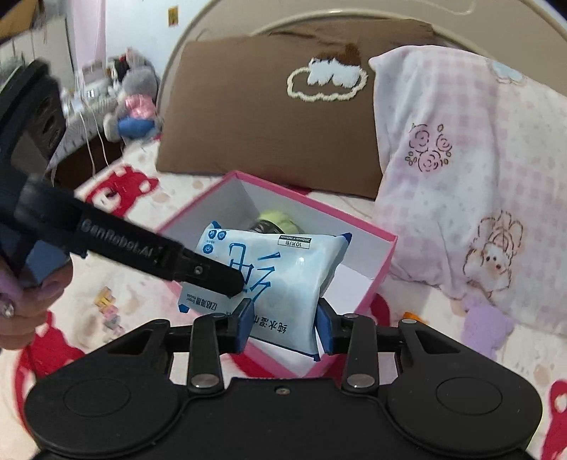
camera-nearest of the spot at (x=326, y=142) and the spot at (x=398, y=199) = spot at (x=398, y=199)
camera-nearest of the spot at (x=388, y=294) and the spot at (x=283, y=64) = spot at (x=388, y=294)
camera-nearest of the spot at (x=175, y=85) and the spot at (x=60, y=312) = spot at (x=60, y=312)
